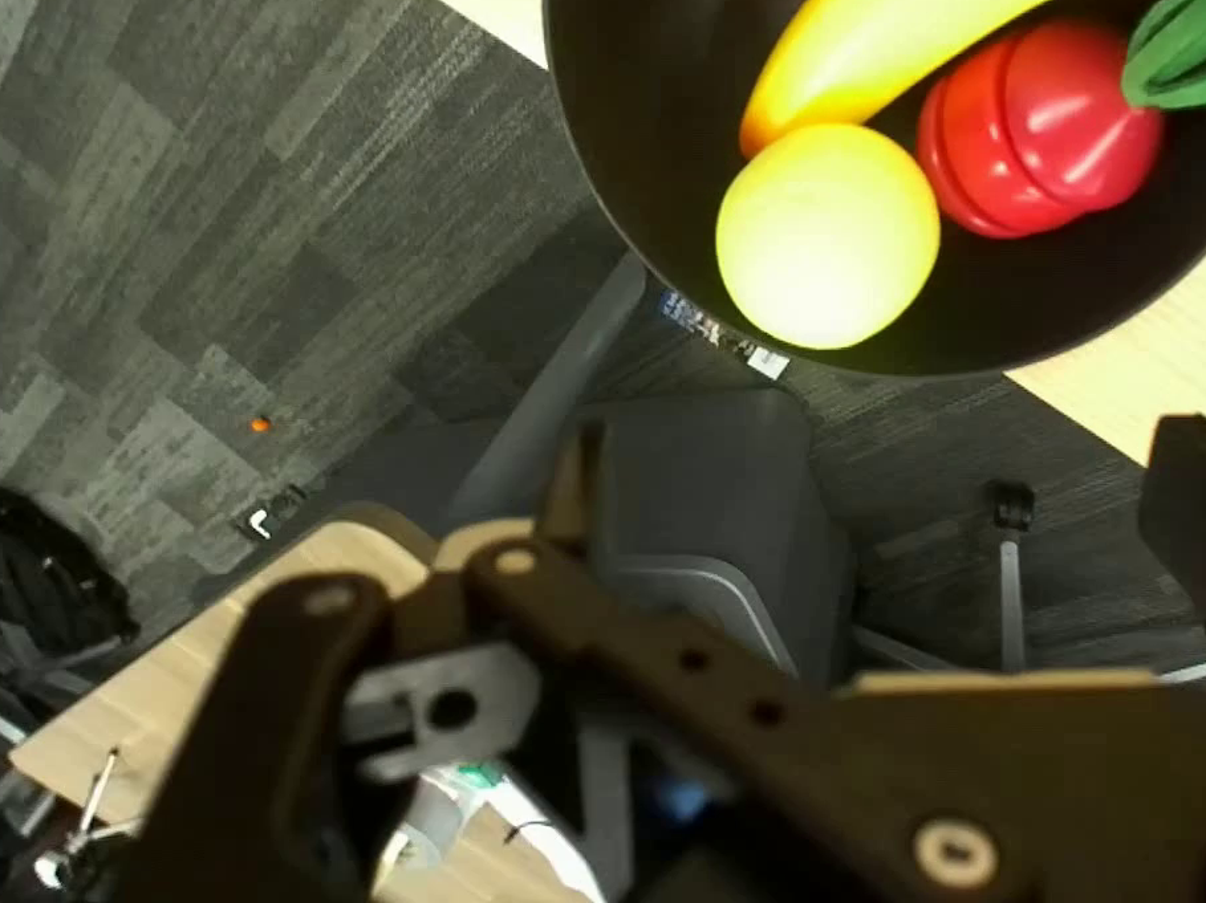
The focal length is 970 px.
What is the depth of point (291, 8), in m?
1.233
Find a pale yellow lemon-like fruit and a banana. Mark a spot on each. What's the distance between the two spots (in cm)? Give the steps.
Pale yellow lemon-like fruit: at (827, 236), depth ≈ 26.0 cm
Banana: at (925, 23), depth ≈ 24.4 cm
Difference in the image plane ≈ 5.5 cm
Depth difference = 26.0 - 24.4 = 1.6 cm
Distance = sqrt(difference in the image plane^2 + depth difference^2) = sqrt(5.5^2 + 1.6^2) = 5.7 cm
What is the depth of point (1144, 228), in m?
0.250
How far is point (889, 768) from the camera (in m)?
0.075
